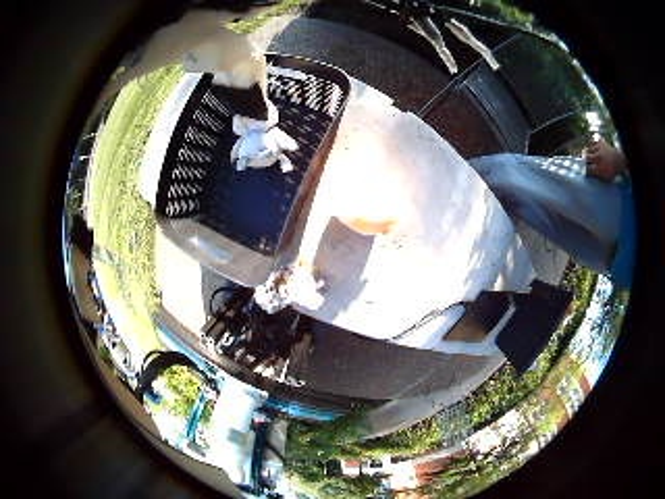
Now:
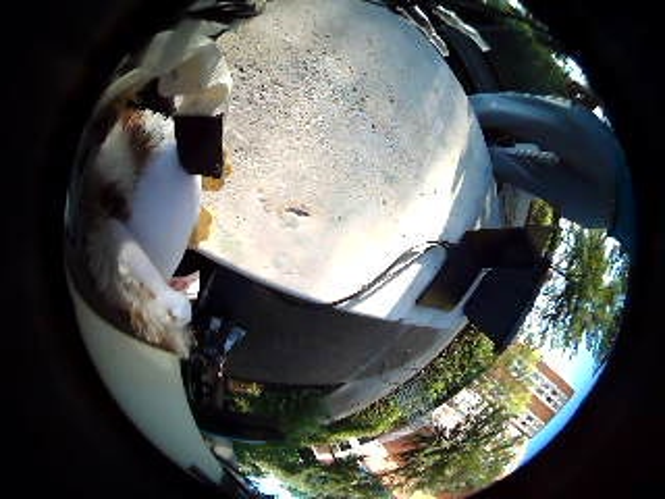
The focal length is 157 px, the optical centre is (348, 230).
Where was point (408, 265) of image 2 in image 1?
[435, 317]
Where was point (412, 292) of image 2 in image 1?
[439, 332]
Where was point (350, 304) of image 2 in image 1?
[396, 339]
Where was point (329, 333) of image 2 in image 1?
[383, 354]
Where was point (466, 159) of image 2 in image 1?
[481, 239]
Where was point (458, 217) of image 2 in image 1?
[473, 283]
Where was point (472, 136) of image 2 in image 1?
[488, 218]
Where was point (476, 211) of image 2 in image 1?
[494, 271]
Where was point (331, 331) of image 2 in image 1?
[385, 352]
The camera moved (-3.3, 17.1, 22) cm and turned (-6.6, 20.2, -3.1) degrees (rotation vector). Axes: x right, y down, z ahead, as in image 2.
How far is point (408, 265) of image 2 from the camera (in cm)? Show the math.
Match in image 1: (435, 317)
Lens distortion: too large to triangulate
Depth: about 32.2 cm
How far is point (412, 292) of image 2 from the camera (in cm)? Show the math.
Match in image 1: (439, 332)
Lens distortion: too large to triangulate
Depth: about 37.5 cm
